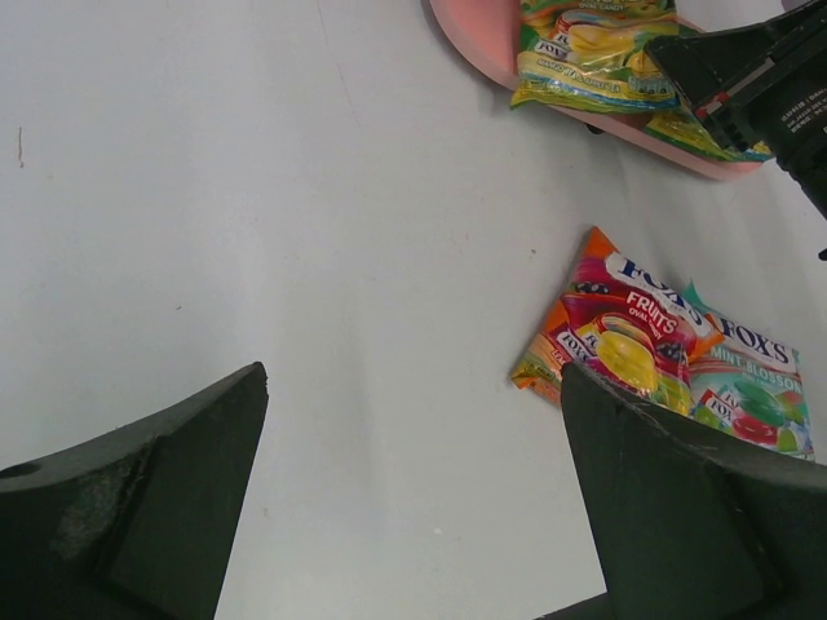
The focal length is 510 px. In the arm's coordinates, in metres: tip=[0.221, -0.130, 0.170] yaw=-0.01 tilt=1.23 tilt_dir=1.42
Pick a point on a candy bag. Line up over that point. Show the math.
Candy bag: pixel (747, 393)
Going straight down, the gripper lands at: (311, 428)
Gap right in the picture ≈ 0.334 m
Gap up in the picture ≈ 0.034 m
Picture right, in the arm's axes = (cos(yaw), sin(yaw)) = (cos(-0.01), sin(-0.01)) = (1.000, -0.010)
Picture up, in the arm's axes = (-sin(yaw), cos(yaw)) = (0.010, 1.000)
Move = gap right × picture right + gap up × picture up = 0.334 × (1.000, -0.010) + 0.034 × (0.010, 1.000) = (0.334, 0.031) m
Goal = tip + move = (0.221, -0.130) + (0.334, 0.031) = (0.555, -0.099) m
Length of the move = √(0.334² + 0.031²) = 0.335 m
Already lined up (within 0.02 m)? 0.335 ≥ 0.02, so no
